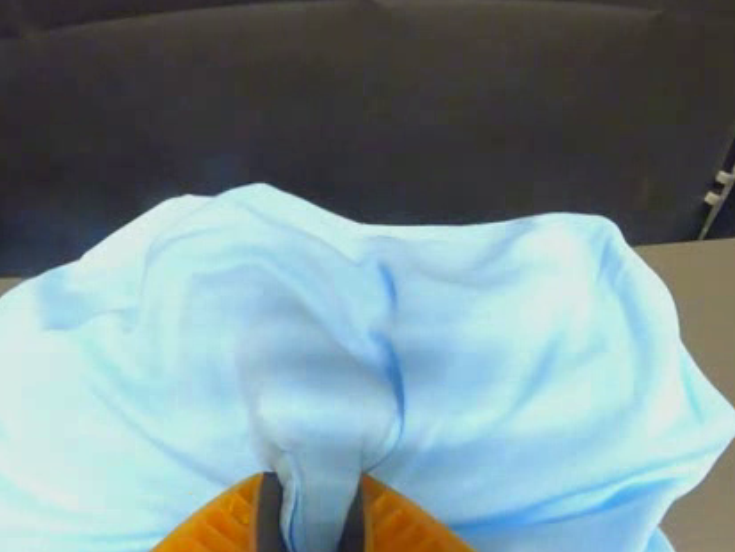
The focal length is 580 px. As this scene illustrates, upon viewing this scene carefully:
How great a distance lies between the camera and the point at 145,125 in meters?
0.54

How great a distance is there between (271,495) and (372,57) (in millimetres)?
484

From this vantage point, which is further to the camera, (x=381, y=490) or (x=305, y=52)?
(x=305, y=52)

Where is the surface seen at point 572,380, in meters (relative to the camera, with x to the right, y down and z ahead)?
(0.060, 0.035, 0.162)

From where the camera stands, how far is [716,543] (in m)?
0.14

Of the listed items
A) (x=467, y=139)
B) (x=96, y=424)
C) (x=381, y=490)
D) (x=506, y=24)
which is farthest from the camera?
(x=467, y=139)

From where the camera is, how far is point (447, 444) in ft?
0.50

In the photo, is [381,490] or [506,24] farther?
[506,24]

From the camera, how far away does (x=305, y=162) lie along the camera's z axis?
59.1cm

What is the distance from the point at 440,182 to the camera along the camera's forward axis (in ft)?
2.05

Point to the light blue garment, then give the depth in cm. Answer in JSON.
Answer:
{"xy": [323, 369], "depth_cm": 16.2}

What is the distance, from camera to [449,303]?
0.594ft

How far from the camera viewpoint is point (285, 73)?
0.52 metres

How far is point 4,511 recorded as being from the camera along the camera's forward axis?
0.14 metres

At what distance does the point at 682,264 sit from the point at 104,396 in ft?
0.73

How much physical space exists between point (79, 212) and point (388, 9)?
0.43 metres

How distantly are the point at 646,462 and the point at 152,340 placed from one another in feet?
0.51

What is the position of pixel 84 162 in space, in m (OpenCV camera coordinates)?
(-0.303, -0.138, 0.564)
